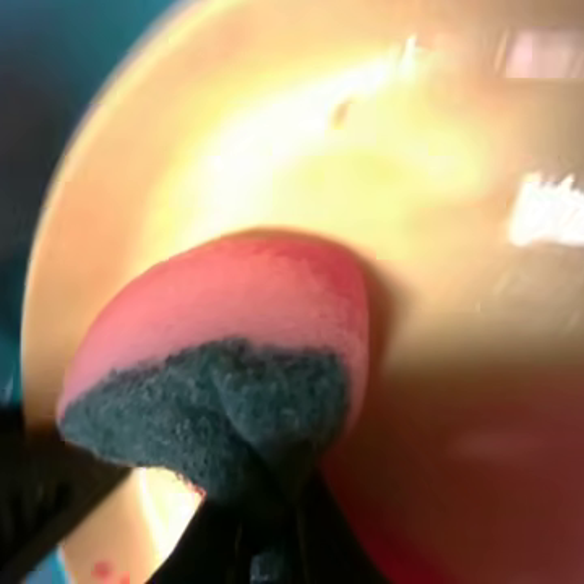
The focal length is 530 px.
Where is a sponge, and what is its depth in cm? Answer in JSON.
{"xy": [216, 373], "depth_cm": 8.0}
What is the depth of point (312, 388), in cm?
7.8
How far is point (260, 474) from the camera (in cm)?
7.8
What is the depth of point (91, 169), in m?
0.089
